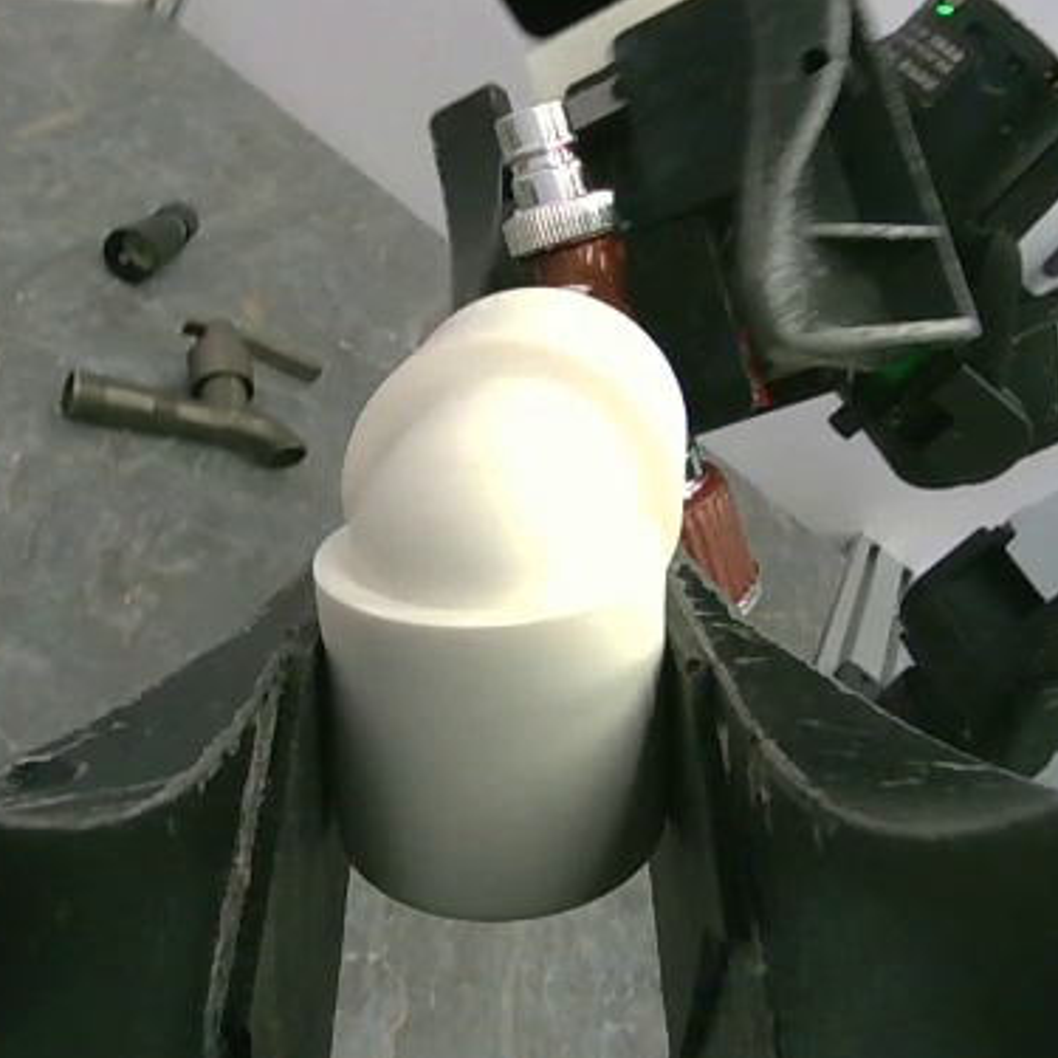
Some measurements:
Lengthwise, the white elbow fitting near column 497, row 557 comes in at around 0.064 m.
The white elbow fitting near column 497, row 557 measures 0.033 m across.
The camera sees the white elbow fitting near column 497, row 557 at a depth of 0.098 m.
